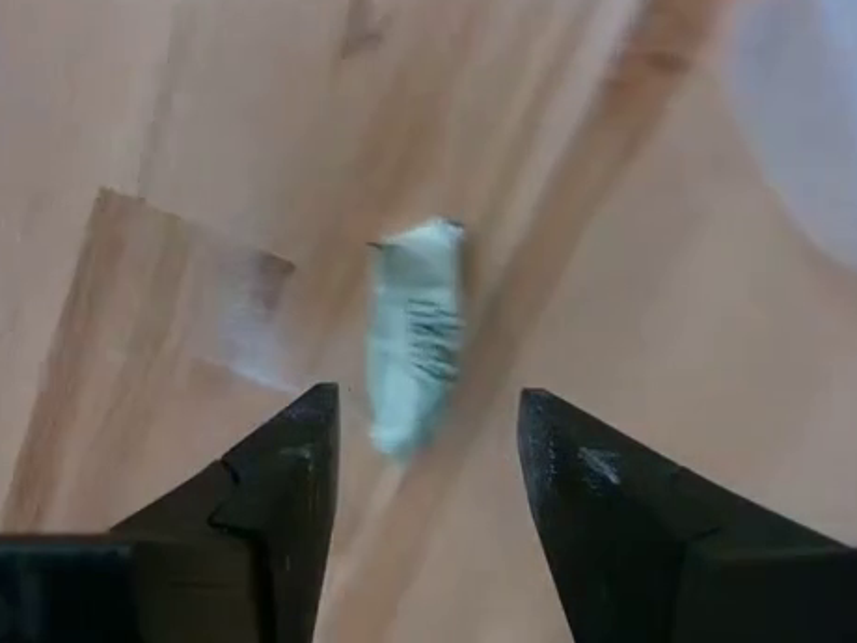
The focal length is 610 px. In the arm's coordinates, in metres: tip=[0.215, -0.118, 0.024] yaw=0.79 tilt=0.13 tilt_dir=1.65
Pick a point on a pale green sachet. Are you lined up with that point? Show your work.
Pale green sachet: pixel (412, 340)
Where the gripper would land: (416, 369)
Gap right in the picture ~ -0.001 m
Gap up in the picture ~ 0.007 m
Picture right, in the arm's axes = (cos(yaw), sin(yaw)) = (cos(0.79), sin(0.79)) = (0.704, 0.710)
Picture up, in the arm's axes = (-sin(yaw), cos(yaw)) = (-0.710, 0.704)
Move = gap right * picture right + gap up * picture up = -0.001 * (0.704, 0.710) + 0.007 * (-0.710, 0.704) = (-0.006, 0.004) m
Goal = tip + move = (0.215, -0.118) + (-0.006, 0.004) = (0.209, -0.114) m
Distance to move = sqrt((-0.006)**2 + 0.004**2) = 0.007 m
Lined up (within 0.02 m)? 0.007 < 0.02, so yes
